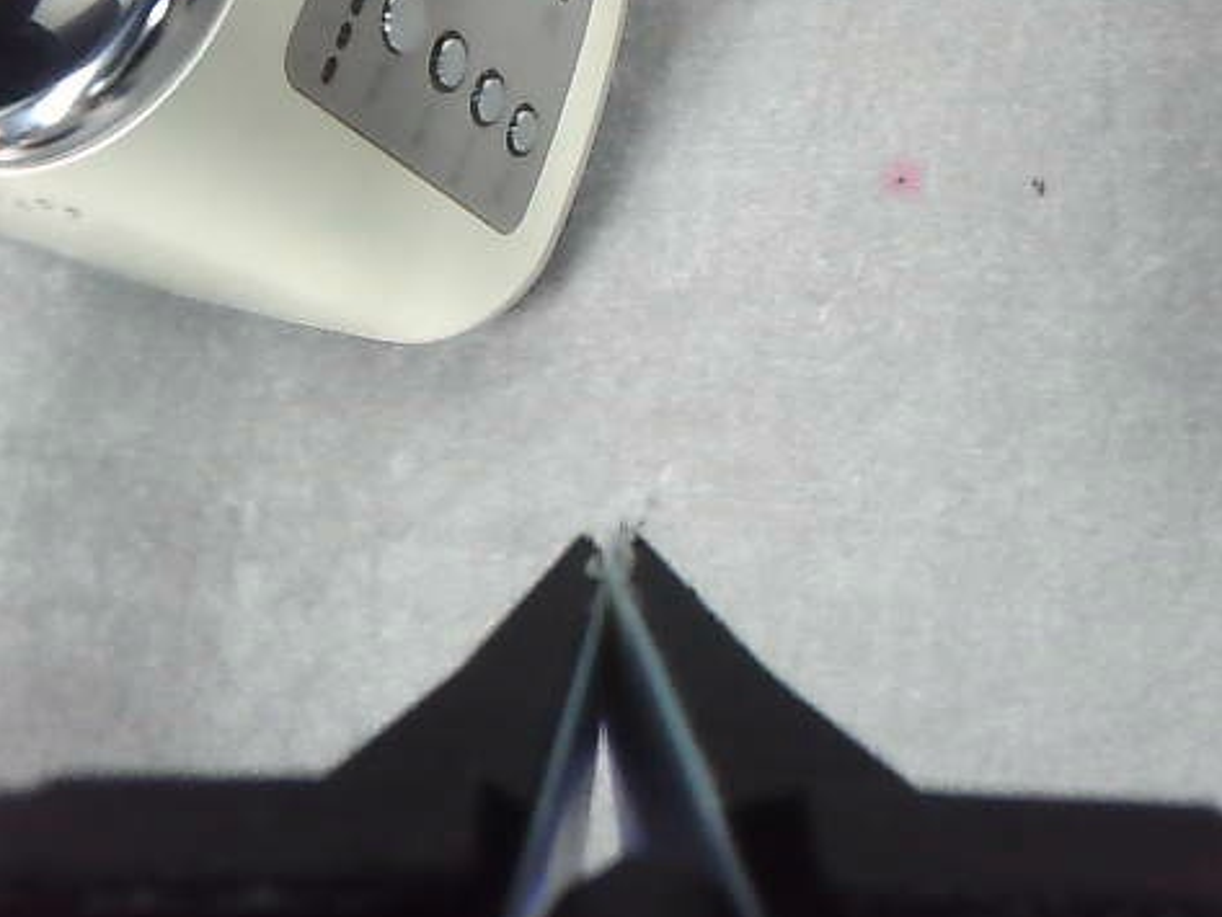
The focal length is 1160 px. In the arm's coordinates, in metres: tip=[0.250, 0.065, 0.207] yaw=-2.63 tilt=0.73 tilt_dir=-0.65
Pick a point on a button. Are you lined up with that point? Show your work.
Button: at (404, 21)
Going straight down, the gripper lands at: (866, 626)
Gap right in the picture ~ -0.074 m
Gap up in the picture ~ 0.121 m
Picture right, in the arm's axes = (cos(yaw), sin(yaw)) = (cos(-2.63), sin(-2.63)) = (-0.872, -0.490)
Picture up, in the arm's axes = (-sin(yaw), cos(yaw)) = (0.490, -0.872)
Move = gap right * picture right + gap up * picture up = -0.074 * (-0.872, -0.490) + 0.121 * (0.490, -0.872) = (0.124, -0.069) m
New position = tip + move = (0.250, 0.065) + (0.124, -0.069) = (0.374, -0.004) m
Length of the move = sqrt(0.124**2 + (-0.069)**2) = 0.142 m
Lined up (within 0.02 m)? 0.142 >= 0.02, so no
